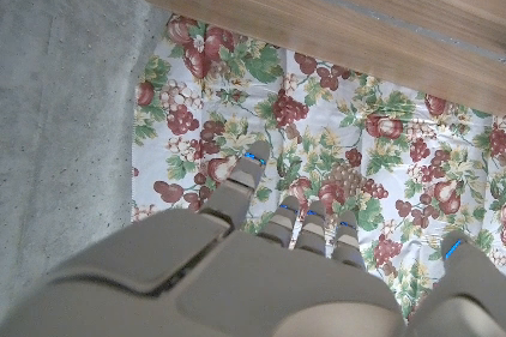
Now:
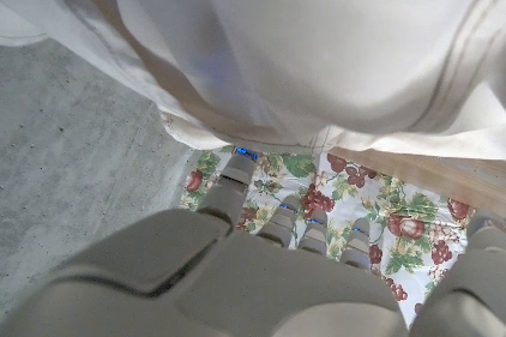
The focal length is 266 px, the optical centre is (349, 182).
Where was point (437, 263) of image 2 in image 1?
[415, 160]
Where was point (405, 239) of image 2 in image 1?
[384, 139]
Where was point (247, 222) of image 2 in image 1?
[216, 136]
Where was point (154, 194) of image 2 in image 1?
[99, 109]
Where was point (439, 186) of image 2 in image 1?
[416, 78]
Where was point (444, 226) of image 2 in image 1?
[421, 123]
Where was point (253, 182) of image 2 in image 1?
[215, 93]
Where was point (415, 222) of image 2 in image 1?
[393, 122]
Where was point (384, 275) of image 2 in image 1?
[365, 176]
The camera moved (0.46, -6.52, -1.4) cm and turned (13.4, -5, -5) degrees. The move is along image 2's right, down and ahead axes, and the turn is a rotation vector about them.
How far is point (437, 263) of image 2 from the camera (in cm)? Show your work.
Match in image 1: (415, 160)
Lens distortion: small, but non-square pixels can throw off triangulation
Depth ~ 67.8 cm
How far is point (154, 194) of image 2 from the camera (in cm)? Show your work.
Match in image 1: (99, 109)
Lens distortion: small, but non-square pixels can throw off triangulation
Depth ~ 56.5 cm
